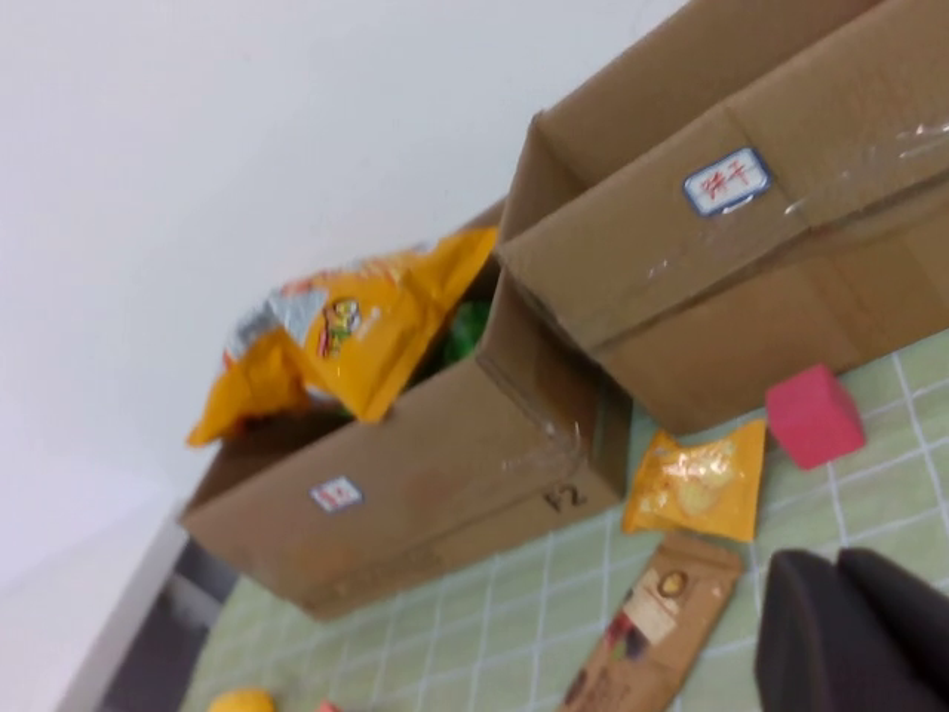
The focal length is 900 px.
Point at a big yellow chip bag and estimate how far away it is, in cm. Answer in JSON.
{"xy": [344, 334], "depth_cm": 59.2}
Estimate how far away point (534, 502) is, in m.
0.614
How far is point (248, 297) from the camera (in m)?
0.832
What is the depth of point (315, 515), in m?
0.650
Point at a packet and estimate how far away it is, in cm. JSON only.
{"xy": [638, 666], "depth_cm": 48.1}
